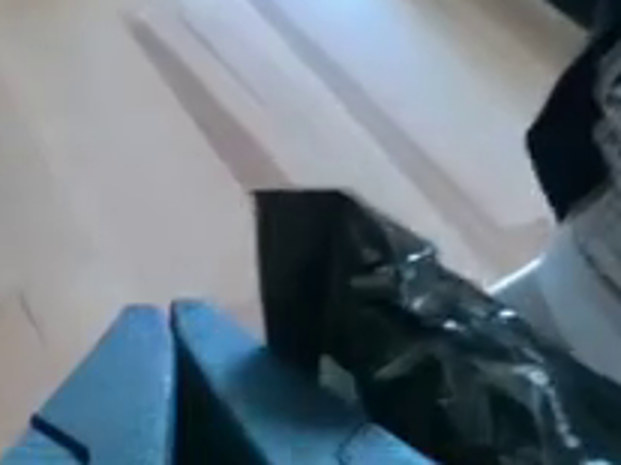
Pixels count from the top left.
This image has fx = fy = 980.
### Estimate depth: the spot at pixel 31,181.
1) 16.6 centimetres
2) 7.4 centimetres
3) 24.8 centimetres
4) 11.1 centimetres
3

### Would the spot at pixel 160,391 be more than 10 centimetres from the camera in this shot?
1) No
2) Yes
1

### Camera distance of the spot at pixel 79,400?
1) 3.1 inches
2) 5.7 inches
1

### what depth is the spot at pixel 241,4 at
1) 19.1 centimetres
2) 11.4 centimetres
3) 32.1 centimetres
3

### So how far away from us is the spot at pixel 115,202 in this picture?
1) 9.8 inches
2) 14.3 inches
1

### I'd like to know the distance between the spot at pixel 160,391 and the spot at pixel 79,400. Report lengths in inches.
0.3 inches

